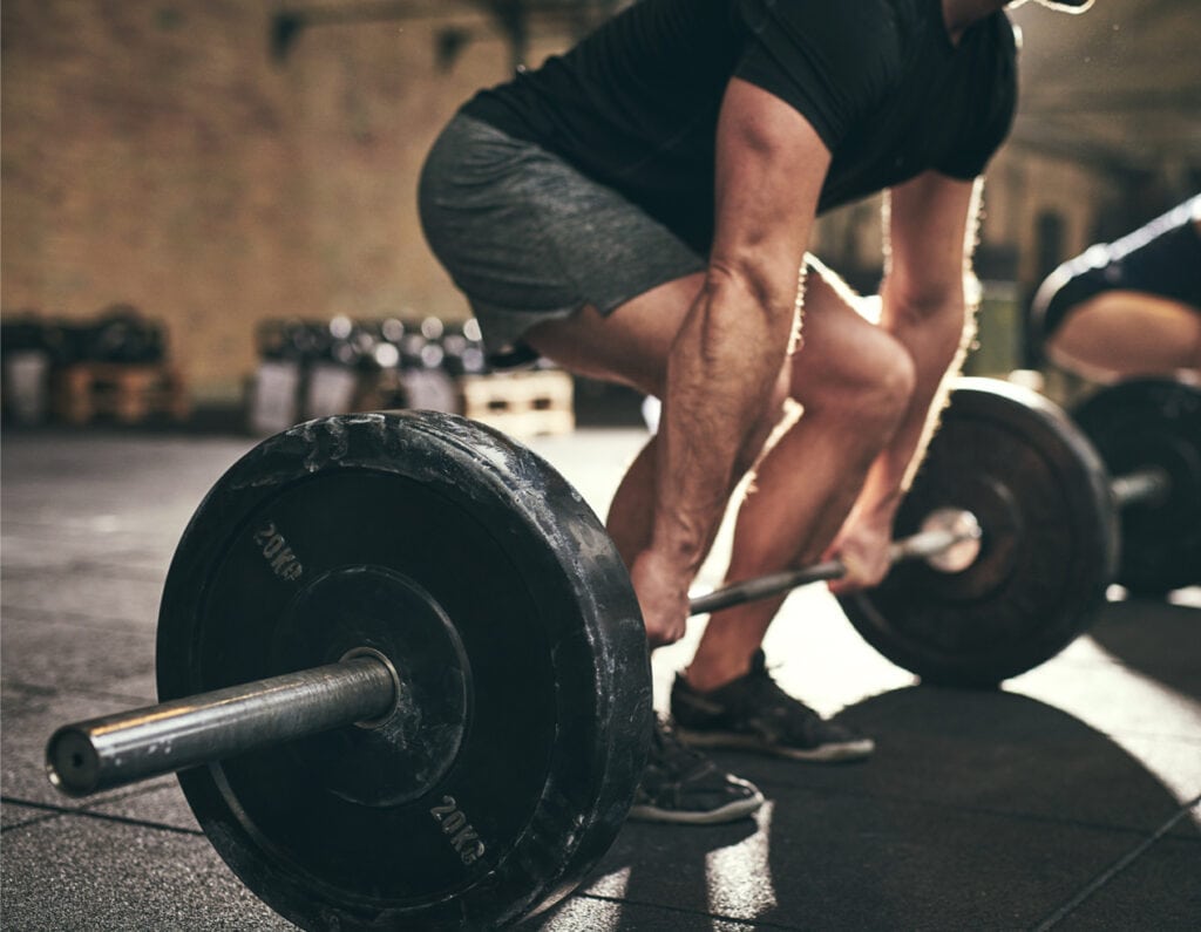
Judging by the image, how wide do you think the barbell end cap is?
approximately 0.06 m

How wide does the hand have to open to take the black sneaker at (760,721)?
approximately 0.12 m

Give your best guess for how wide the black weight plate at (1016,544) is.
approximately 0.41 m

